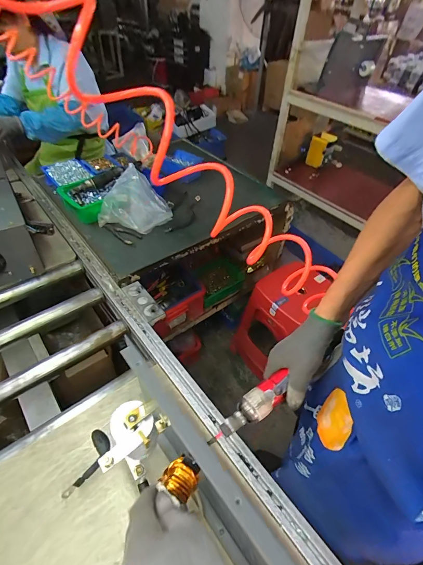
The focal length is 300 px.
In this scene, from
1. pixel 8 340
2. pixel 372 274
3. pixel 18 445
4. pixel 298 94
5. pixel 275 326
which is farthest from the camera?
pixel 298 94

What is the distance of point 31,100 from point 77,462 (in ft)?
5.168

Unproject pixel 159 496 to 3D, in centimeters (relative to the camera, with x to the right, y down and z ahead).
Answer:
(-5.6, 23.0, 32.8)

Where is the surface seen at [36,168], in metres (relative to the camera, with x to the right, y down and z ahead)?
(-0.893, -0.578, 1.553)

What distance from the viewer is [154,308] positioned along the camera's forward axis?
33.13 inches

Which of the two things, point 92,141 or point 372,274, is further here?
point 92,141

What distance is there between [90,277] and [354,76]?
199.7 cm

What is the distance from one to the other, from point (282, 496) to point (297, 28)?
7.131 ft

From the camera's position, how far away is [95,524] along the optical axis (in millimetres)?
509

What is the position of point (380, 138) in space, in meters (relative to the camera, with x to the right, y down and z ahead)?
(0.215, -0.184, 0.389)

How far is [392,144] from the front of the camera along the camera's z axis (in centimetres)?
38.1

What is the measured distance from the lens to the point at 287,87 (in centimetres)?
184.9

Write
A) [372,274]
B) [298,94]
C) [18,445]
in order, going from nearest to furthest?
[372,274]
[18,445]
[298,94]

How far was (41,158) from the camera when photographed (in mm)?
1539

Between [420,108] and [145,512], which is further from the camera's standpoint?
[420,108]

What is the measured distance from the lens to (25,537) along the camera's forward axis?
1.623ft

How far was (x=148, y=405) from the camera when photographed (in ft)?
1.518

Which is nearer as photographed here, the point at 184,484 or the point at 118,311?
the point at 184,484

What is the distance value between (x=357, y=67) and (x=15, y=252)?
2103mm

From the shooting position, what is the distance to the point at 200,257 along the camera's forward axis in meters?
1.387

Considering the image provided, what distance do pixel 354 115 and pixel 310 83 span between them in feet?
1.951

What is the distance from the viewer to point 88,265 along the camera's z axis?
935mm

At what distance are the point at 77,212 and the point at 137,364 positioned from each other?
2.533 ft
